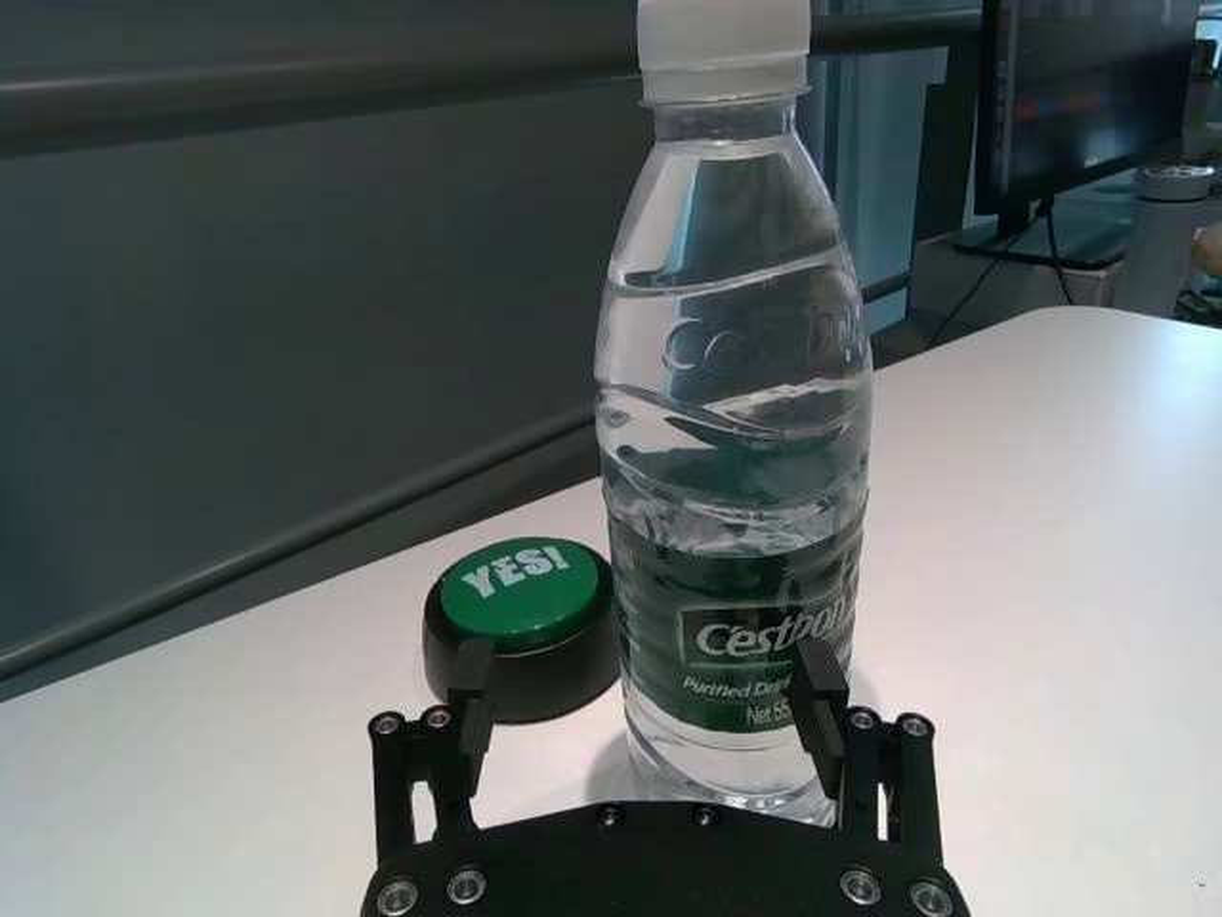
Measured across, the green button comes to 0.06 m.
